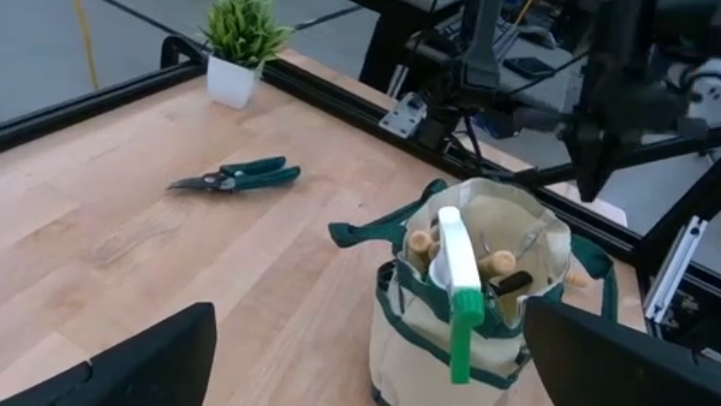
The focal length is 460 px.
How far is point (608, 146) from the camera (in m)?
0.47
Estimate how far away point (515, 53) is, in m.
1.15
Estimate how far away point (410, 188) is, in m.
0.66
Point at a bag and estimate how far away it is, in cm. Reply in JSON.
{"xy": [511, 224], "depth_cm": 43.5}
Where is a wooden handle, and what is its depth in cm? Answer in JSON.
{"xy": [498, 265], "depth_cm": 33.1}
